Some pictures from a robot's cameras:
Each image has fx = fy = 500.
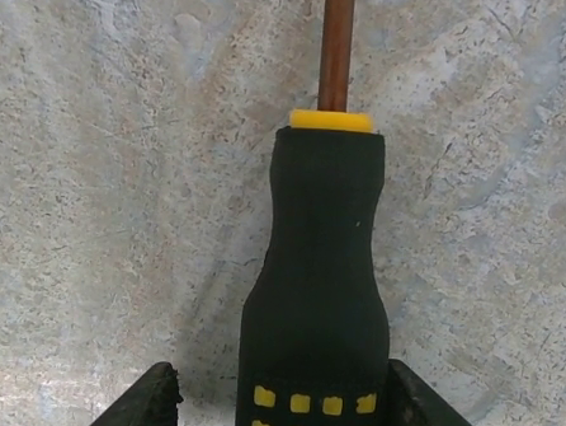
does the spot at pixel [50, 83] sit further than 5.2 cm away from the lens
yes

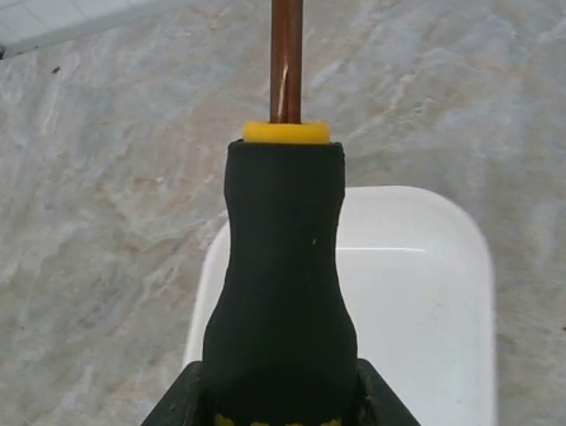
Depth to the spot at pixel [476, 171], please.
~32.6 cm

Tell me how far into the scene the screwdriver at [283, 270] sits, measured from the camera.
~7.2 cm

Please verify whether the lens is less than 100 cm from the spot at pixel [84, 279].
yes

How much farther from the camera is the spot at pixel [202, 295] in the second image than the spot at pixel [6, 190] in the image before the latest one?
20.6 cm

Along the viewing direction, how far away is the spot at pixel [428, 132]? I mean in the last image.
~35.1 cm

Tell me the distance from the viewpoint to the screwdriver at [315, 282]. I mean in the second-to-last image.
~7.7 cm

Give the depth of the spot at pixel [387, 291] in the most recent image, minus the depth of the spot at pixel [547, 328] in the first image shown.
21.5 cm

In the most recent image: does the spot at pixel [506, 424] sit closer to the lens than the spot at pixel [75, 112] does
yes

